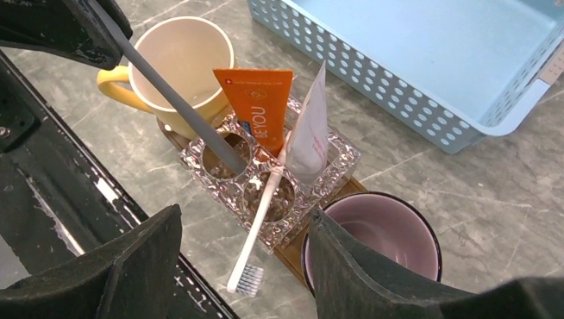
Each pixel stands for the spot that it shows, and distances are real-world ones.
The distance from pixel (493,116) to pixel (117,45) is 32.0 centimeters.
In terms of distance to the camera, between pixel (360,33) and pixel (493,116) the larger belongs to pixel (360,33).
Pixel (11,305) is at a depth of 4.5 centimeters.
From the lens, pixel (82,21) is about 14.4 centimeters away.
